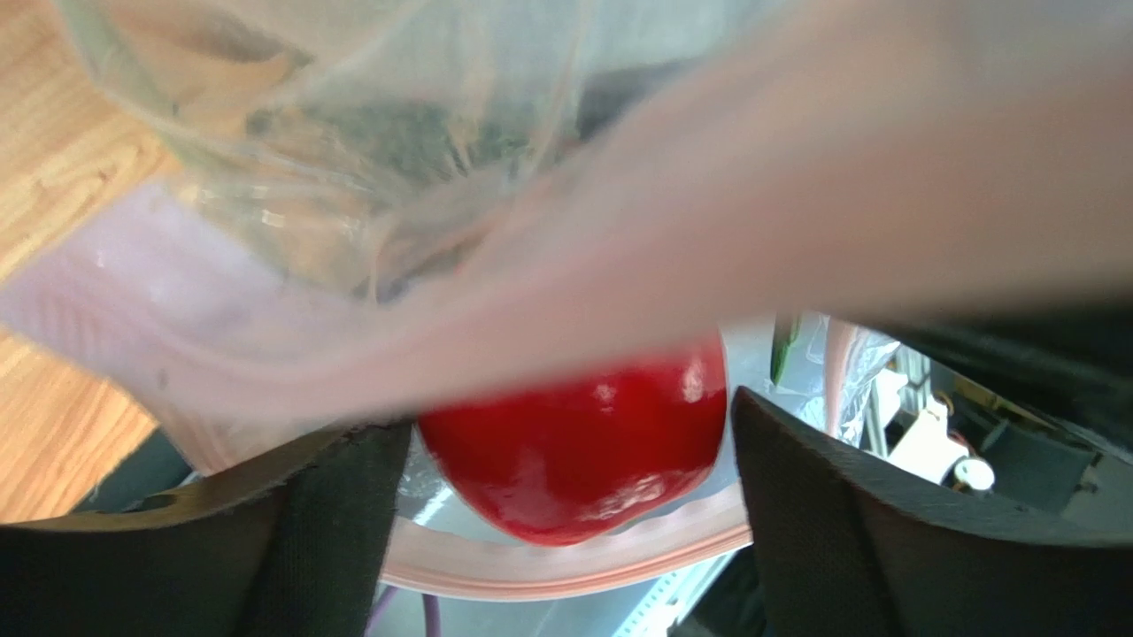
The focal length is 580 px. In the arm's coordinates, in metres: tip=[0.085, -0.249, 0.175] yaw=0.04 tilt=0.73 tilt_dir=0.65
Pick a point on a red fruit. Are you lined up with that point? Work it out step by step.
Red fruit: pixel (579, 445)
Spot straight below the gripper: (571, 397)
Error right in the picture ≈ -0.016 m
Error up in the picture ≈ 0.007 m, ignoring height (the point only appears below the landing spot because of the viewpoint)
Picture right, in the arm's axes = (cos(yaw), sin(yaw)) = (cos(0.04), sin(0.04)) = (0.999, 0.040)
Picture up, in the arm's axes = (-sin(yaw), cos(yaw)) = (-0.040, 0.999)
Move = error right · picture right + error up · picture up = -0.016 · (0.999, 0.040) + 0.007 · (-0.040, 0.999) = (-0.016, 0.006) m
Target = tip + move = (0.085, -0.249) + (-0.016, 0.006) = (0.069, -0.243) m
Distance to move = √((-0.016)² + 0.006²) = 0.017 m
Lined up (within 0.02 m)? 0.017 < 0.02, so yes
